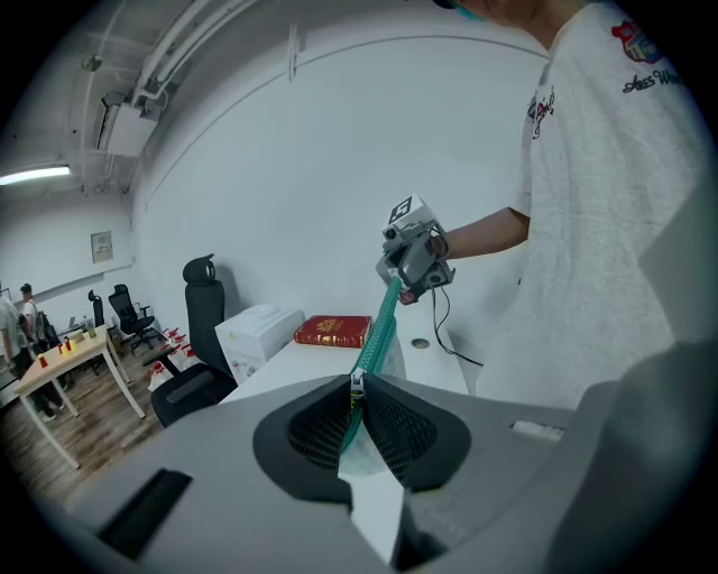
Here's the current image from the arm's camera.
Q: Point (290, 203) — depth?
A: 69.9 centimetres
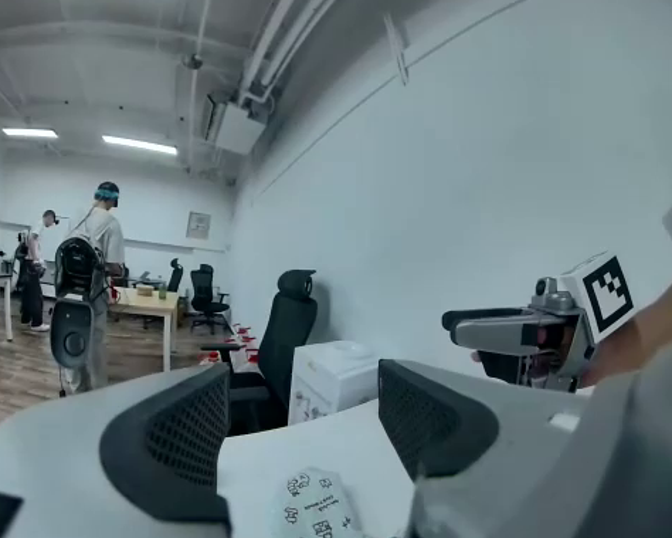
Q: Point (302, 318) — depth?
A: 106.7 centimetres
